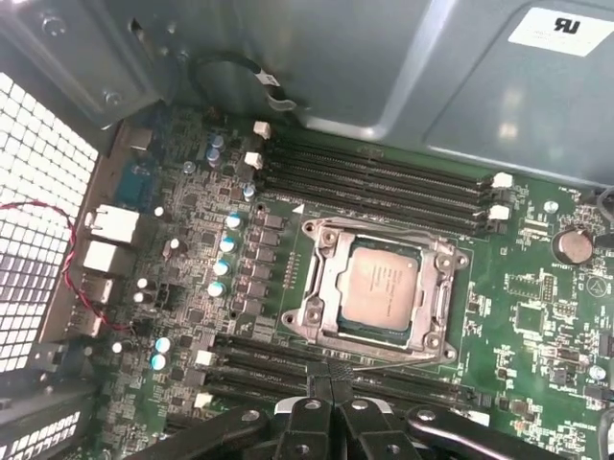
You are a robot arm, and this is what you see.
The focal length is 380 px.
Is the cpu located at (x=383, y=284) less than 31 centimeters out from the lens? Return a boolean.
True

Which is closer: point (x=574, y=35), the green motherboard located at (x=537, y=307)?
Point (x=574, y=35)

Can you tell how much farther the camera is from the metal-framed socket located at (x=321, y=278) than from point (x=358, y=23)?
~6.5 centimeters

point (x=207, y=144) further than 11 centimeters from cam
Return a boolean.
True

Which one's further back, point (x=98, y=122) or point (x=201, y=287)?
Point (x=201, y=287)

